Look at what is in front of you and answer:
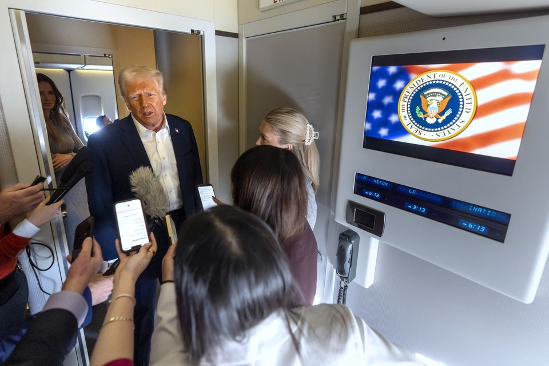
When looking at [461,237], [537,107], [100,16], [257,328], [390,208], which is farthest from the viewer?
[100,16]

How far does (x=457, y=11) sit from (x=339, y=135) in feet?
1.90

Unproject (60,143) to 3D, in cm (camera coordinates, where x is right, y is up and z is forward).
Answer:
(-98, 18, 133)

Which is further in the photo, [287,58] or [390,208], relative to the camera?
[287,58]

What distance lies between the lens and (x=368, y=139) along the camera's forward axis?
1.00 m

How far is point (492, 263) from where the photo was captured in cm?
76

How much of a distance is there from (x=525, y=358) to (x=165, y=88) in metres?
1.78

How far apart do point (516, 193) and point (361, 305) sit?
0.88 meters

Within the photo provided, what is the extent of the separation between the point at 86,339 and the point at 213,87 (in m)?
1.68

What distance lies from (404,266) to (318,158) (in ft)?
1.92

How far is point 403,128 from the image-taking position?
90cm

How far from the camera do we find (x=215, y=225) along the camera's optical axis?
0.57m

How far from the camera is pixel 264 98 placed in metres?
1.67

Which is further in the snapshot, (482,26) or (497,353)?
(497,353)

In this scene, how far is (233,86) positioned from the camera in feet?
5.98

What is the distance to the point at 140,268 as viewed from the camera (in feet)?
3.08

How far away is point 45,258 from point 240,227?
4.47 feet

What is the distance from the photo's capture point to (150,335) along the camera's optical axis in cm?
160

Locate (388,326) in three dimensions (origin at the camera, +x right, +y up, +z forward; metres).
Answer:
(0.49, -0.61, 1.26)

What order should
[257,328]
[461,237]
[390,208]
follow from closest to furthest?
1. [257,328]
2. [461,237]
3. [390,208]

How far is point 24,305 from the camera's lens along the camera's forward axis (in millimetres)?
1220

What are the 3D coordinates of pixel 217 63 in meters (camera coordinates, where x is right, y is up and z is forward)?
(-0.34, 0.70, 1.72)
